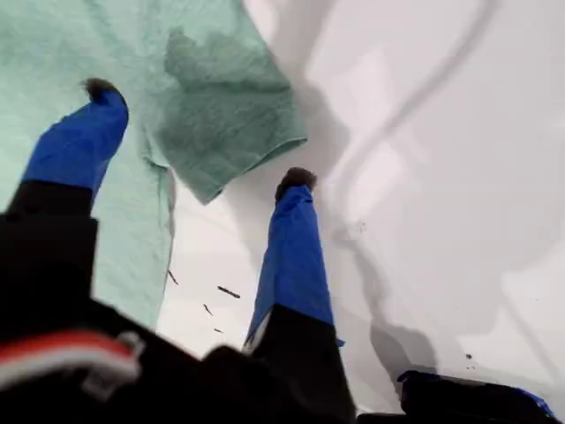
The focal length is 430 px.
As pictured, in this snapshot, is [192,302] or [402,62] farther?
[192,302]

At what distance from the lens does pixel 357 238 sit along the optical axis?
9.68 inches

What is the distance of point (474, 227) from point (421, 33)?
98mm

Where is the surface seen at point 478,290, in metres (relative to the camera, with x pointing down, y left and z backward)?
(0.041, -0.106, -0.232)

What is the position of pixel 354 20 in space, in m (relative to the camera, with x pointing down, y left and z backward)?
(-0.085, -0.033, -0.192)

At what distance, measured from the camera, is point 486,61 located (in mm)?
181

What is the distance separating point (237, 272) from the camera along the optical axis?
0.943 feet

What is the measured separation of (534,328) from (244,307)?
175mm

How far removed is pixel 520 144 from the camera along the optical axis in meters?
0.193

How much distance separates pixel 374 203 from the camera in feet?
0.764

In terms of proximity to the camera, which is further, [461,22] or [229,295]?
[229,295]

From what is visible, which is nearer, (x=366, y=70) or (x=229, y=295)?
(x=366, y=70)

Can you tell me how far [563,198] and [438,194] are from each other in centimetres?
5.3

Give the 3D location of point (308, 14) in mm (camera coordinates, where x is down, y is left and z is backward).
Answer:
(-88, -13, -193)

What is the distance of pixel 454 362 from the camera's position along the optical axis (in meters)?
0.268

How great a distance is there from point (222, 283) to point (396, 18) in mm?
193

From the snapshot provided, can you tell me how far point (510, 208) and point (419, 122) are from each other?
0.199 feet

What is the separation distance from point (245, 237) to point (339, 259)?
60 millimetres

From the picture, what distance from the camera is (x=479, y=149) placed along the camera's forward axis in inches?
7.87

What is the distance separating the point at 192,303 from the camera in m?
0.315

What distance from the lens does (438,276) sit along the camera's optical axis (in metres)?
0.235
